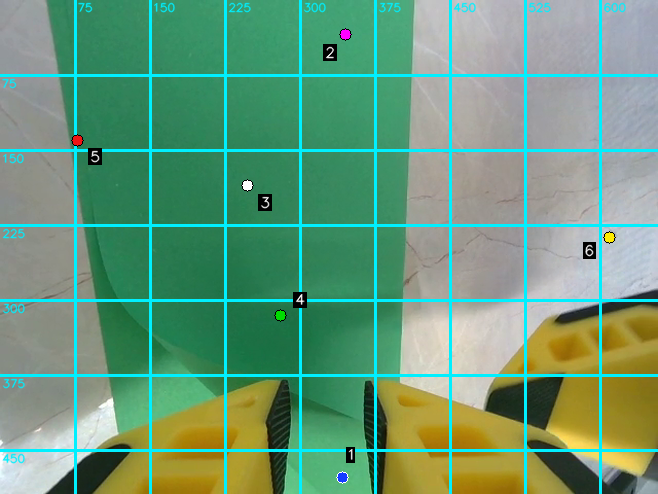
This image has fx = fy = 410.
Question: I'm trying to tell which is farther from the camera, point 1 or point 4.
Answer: Point 1 is the more distant one.

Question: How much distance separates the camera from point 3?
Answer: It's roughly 107 millimeters from the lens.

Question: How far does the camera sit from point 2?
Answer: 114 millimeters, roughly.

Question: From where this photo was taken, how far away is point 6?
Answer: I'd estimate 251 millimeters.

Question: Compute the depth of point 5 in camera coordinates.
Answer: Approximately 83 millimeters.

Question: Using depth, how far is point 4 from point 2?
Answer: Estimated: 84 millimeters.

